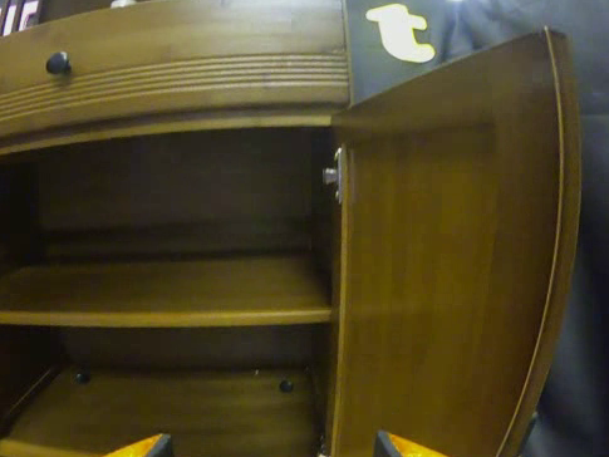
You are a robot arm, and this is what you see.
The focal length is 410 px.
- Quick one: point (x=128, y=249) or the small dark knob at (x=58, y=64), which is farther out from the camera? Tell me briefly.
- point (x=128, y=249)
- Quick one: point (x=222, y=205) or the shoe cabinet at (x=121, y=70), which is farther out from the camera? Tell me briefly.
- point (x=222, y=205)
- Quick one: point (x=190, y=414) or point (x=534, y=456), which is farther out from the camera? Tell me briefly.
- point (x=534, y=456)
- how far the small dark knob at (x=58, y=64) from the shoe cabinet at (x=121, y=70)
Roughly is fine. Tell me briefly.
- About 7 centimeters.
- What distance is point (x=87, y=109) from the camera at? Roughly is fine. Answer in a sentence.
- Point (x=87, y=109) sits about 34 centimeters away.
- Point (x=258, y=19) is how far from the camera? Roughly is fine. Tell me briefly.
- Roughly 34 centimeters.
